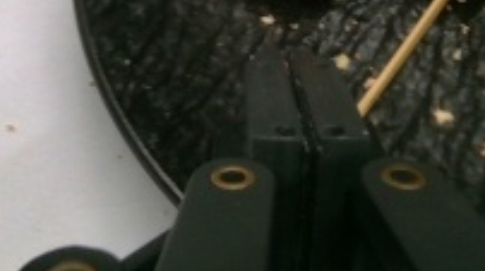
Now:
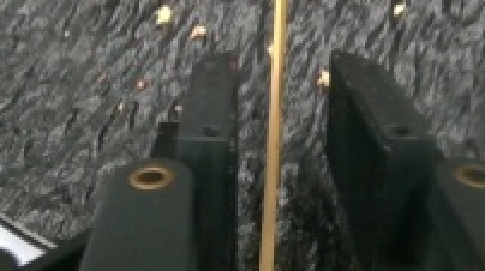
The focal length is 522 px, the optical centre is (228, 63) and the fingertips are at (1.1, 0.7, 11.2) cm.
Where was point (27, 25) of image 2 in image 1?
[219, 41]
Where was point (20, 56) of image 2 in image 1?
[211, 66]
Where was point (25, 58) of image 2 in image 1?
[214, 69]
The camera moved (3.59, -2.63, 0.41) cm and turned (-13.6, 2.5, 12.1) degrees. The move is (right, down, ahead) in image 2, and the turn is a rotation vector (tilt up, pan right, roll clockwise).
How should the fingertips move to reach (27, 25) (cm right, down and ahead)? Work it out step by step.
In image 1: (219, 41)
Lens distortion: small
Corrected for the turn = (219, 41) rotated by (13.6, -2.5, -12.1) degrees = (177, -81)
Parallax in x = 177 - 27 = 150 px
Pixels from centre = 177 - 228 = -51 px
Depth = (focal length * move right - pixels from centre * move ahead) / parallax = (522 * 3.59 - (-51) * 0.41) / 150 = (1873.98 - (-20.91)) / 150 = 1894.89 / 150 = 12.6 cm
Right of the camera = (x - centre x) * depth / focal length = (27 - 228) * 12.6 / 522 = -4.9 cm
Down from the camera = (y - centre y) * depth / focal length = (25 - 63) * 12.6 / 522 = -0.9 cm
From the fingertips = (right, down, depth) - fingertips = (-4.9, -0.9, 12.6) - (1.1, 0.7, 11.2) = (-6.0, -1.6, 1.4) cm
Would the fingertips close on that exact spot? no
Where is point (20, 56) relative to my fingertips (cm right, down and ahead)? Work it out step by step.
In image 1: (211, 66)
Lens distortion: small
Corrected for the turn = (211, 66) rotated by (13.6, -2.5, -12.1) degrees = (175, -53)
Parallax in x = 175 - 20 = 155 px
Pixels from centre = 175 - 228 = -53 px
Depth = (focal length * move right - pixels from centre * move ahead) / parallax = (522 * 3.59 - (-53) * 0.41) / 155 = (1873.98 - (-21.73)) / 155 = 1895.71 / 155 = 12.2 cm
Right of the camera = (x - centre x) * depth / focal length = (20 - 228) * 12.2 / 522 = -4.9 cm
Down from the camera = (y - centre y) * depth / focal length = (56 - 63) * 12.2 / 522 = -0.2 cm
From the fingertips = (right, down, depth) - fingertips = (-4.9, -0.2, 12.2) - (1.1, 0.7, 11.2) = (-6.0, -0.9, 1.0) cm
Would the fingertips close on that exact spot? no
